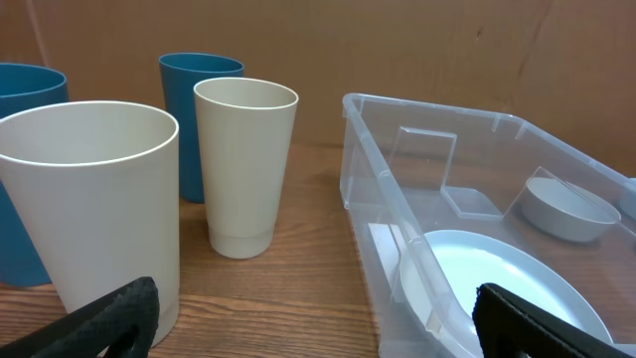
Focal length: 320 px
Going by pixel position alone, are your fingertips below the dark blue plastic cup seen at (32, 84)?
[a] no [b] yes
[b]
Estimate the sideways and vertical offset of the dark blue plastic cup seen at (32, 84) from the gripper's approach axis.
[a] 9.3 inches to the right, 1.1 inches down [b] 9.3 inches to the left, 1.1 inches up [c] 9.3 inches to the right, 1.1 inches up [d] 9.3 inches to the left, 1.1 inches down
[b]
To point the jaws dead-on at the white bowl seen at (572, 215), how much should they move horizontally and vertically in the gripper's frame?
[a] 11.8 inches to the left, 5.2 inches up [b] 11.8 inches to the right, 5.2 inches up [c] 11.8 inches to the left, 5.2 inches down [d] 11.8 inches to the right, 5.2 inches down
[d]
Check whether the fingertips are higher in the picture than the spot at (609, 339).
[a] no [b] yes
[b]
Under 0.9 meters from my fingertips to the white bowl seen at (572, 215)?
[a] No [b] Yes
[b]
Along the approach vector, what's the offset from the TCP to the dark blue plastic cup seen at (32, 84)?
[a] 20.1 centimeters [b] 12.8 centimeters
[a]
